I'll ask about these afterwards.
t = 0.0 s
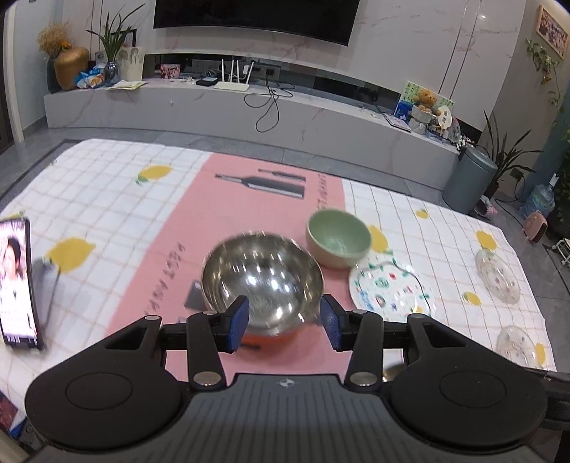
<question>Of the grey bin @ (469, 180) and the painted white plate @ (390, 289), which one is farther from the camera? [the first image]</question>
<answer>The grey bin</answer>
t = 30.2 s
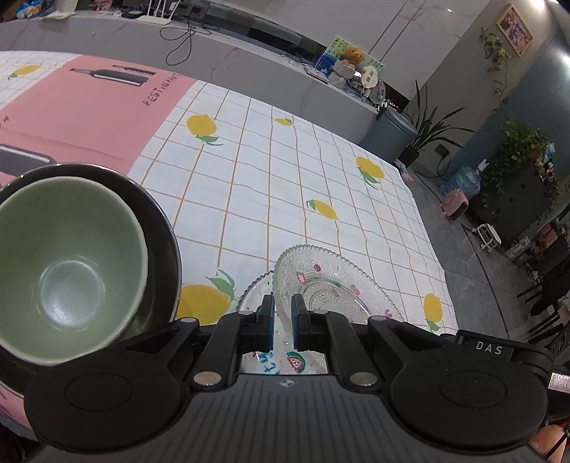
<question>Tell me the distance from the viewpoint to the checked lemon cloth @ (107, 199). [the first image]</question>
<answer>Roughly 40.2 cm</answer>
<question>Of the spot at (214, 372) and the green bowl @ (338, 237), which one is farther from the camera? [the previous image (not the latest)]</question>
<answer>The green bowl @ (338, 237)</answer>
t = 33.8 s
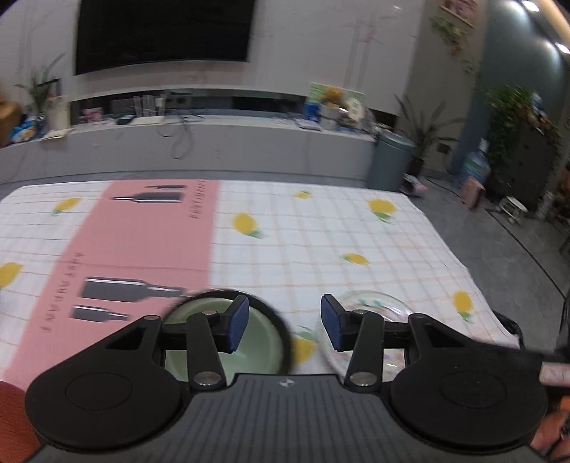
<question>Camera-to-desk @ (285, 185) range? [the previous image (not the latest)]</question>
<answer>Roughly 36.3 cm</answer>
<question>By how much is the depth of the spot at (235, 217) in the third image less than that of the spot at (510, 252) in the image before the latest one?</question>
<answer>206.7 cm</answer>
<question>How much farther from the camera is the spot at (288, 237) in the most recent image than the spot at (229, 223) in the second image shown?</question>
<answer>22.1 cm</answer>
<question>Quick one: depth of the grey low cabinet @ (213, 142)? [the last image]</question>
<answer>Roughly 148.9 cm</answer>
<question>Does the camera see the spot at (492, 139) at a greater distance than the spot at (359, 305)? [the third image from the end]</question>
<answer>Yes</answer>
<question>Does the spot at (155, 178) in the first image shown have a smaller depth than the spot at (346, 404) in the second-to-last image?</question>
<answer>No</answer>
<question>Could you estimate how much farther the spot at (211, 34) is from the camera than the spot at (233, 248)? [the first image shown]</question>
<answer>Roughly 97.0 cm</answer>
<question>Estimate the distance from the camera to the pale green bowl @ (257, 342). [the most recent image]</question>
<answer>Roughly 22.7 cm</answer>
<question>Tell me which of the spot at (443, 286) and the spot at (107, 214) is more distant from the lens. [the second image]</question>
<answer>The spot at (443, 286)</answer>
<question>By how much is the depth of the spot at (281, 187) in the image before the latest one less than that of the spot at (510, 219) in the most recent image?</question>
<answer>149.2 cm</answer>
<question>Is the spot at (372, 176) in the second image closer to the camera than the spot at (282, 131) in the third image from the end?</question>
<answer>Yes</answer>
